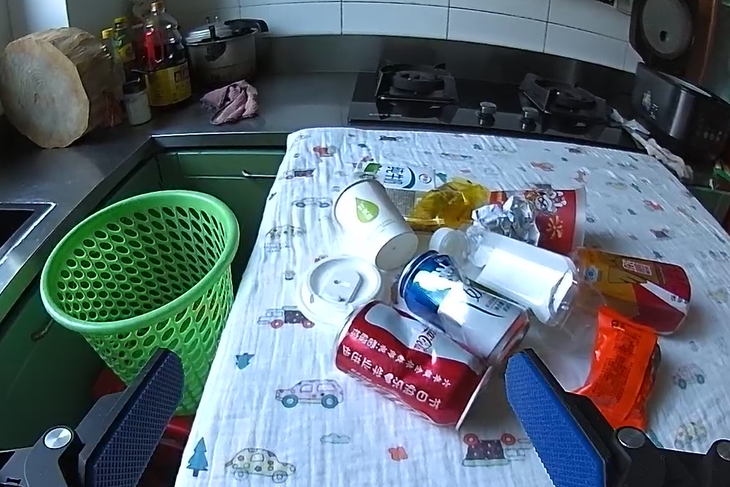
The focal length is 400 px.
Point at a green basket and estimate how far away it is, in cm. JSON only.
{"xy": [140, 278], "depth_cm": 57.8}
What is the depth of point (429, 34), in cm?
110.5
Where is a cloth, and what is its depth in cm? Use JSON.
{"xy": [234, 102], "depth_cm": 86.4}
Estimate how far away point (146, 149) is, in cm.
79.2
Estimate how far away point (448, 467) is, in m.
0.253
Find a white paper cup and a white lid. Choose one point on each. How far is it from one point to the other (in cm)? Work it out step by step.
White paper cup: at (379, 231), depth ~ 40.1 cm
White lid: at (335, 287), depth ~ 38.3 cm
Offset across the image ~ 6.9 cm
Depth offset = 40.1 - 38.3 = 1.8 cm
Total distance = sqrt(offset across the image**2 + depth offset**2) = sqrt(6.9**2 + 1.8**2) = 7.1 cm
